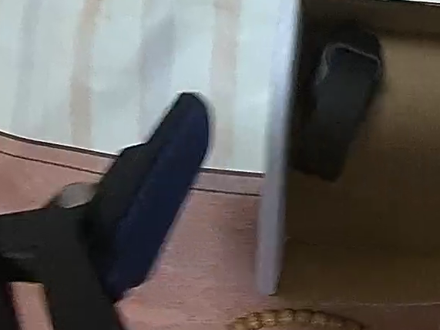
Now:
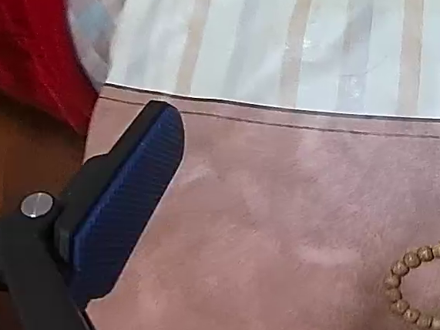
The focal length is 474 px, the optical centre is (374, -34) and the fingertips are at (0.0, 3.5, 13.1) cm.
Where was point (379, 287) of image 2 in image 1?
out of view
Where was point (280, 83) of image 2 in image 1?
[70, 116]
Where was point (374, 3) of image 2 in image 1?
[176, 14]
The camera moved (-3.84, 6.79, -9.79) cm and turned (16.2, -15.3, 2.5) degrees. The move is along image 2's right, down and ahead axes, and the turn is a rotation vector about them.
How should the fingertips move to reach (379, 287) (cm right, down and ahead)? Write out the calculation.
Same point in image 1: out of view, so can't triangulate
Estimated depth ≈ 23.3 cm
Right of the camera ≈ 0.3 cm
Down from the camera ≈ 18.9 cm
Offset = (right, down, depth) − fingertips = (0.3, 18.9, 23.3) − (0.0, 3.5, 13.1) = (0.3, 15.4, 10.2) cm
Between the fingers? no
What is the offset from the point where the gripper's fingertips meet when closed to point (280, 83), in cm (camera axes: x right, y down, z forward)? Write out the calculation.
Same point in image 1: (70, 116)
Lens distortion: too large to triangulate
Estimated depth ≈ 30.9 cm
Right of the camera ≈ -6.4 cm
Down from the camera ≈ 7.9 cm
Offset = (right, down, depth) − fingertips = (-6.4, 7.9, 30.9) − (0.0, 3.5, 13.1) = (-6.4, 4.4, 17.8) cm
Between the fingers? no
